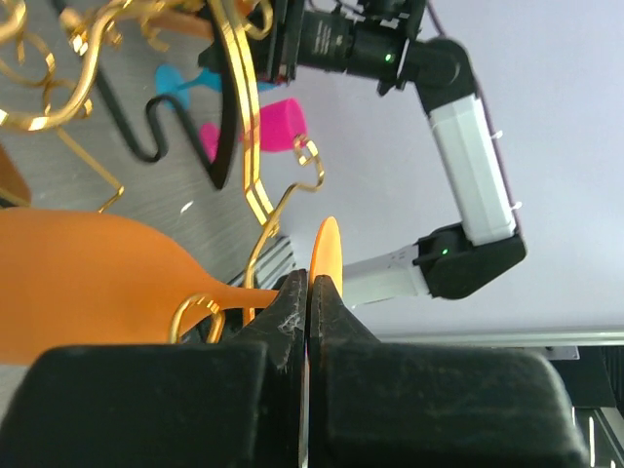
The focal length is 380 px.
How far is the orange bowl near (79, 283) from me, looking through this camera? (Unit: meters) 0.148 m.
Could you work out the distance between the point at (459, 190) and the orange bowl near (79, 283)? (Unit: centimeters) 40.0 cm.
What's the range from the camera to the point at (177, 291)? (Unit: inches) 6.2 in.
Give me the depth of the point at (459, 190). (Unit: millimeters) 441 mm.
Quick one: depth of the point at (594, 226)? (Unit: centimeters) 73.8 cm.
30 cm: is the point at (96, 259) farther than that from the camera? No.
